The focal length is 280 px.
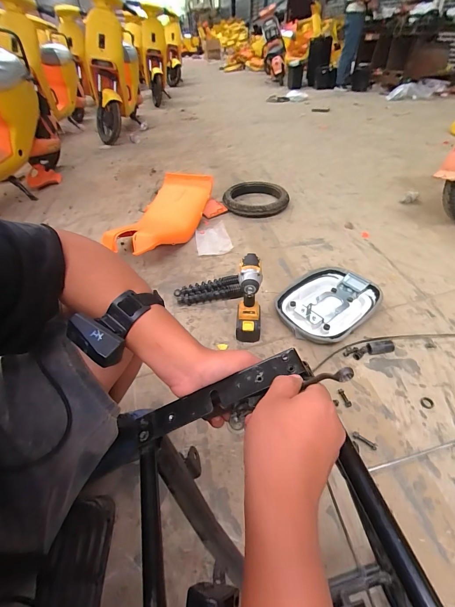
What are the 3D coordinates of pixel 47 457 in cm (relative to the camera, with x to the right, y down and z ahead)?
(-24.4, 20.9, 38.4)

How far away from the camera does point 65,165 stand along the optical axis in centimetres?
212.9

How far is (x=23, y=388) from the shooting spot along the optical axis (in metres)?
0.378

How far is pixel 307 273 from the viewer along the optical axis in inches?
42.95

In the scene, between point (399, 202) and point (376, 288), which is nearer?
point (376, 288)

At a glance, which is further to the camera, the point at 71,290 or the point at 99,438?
the point at 99,438

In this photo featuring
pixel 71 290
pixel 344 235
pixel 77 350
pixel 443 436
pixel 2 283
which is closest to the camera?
pixel 2 283

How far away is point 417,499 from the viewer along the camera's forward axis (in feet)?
1.949

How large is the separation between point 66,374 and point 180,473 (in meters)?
0.201

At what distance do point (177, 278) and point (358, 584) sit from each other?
1.005 m

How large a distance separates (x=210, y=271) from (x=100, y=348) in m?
0.926

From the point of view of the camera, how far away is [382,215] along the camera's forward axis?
4.940ft

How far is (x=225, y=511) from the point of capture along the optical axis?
0.597 metres

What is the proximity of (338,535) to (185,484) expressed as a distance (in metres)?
0.403

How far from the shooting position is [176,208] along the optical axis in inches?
58.31

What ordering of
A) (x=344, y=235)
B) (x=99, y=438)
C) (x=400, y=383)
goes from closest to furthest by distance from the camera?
(x=99, y=438)
(x=400, y=383)
(x=344, y=235)

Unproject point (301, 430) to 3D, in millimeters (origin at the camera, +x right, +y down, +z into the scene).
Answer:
(56, 96, 215)

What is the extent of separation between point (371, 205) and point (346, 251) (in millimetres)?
539

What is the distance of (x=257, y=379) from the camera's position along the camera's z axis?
31.9 centimetres

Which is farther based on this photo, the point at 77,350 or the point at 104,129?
the point at 104,129

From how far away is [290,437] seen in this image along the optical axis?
0.212 meters

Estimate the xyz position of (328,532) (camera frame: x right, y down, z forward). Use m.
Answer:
(0.202, 0.458, 0.569)

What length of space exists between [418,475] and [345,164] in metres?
1.997
